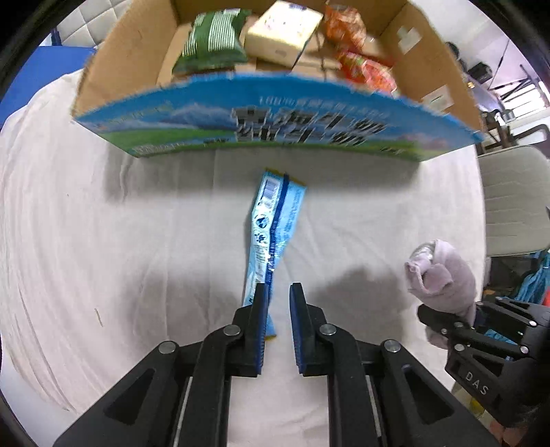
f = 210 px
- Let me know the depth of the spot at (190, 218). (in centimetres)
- Roughly 21.7 centimetres.
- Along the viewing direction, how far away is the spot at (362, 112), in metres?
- Maybe 0.129 metres.
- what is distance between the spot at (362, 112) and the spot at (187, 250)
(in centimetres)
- Around 21.3 centimetres.
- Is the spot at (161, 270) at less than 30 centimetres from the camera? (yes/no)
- yes
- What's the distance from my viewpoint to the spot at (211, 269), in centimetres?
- Around 21.9 centimetres.
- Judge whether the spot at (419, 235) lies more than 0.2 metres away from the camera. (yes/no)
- yes
